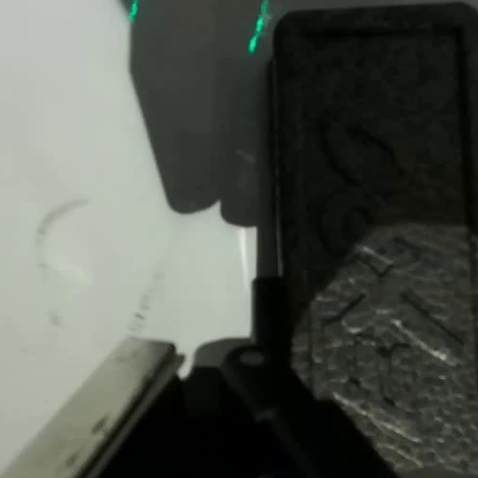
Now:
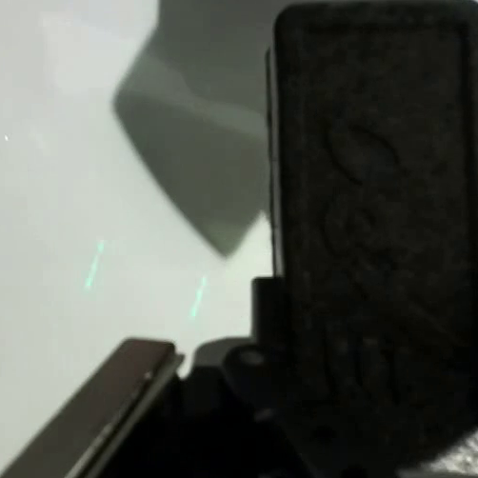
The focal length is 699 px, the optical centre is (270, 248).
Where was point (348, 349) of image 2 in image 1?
moved
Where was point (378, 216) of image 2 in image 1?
moved
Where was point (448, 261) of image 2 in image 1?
moved
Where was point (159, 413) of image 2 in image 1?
on the gripper
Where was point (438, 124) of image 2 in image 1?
moved
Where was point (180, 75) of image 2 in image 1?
out of view
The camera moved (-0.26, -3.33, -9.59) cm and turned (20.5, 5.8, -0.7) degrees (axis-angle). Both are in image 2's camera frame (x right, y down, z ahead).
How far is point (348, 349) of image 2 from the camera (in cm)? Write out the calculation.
In image 1: it moved, so can't triangulate
Depth by eye: about 14.5 cm
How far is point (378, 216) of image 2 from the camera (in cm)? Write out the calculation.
In image 1: it moved, so can't triangulate
Depth by eye: about 14.9 cm
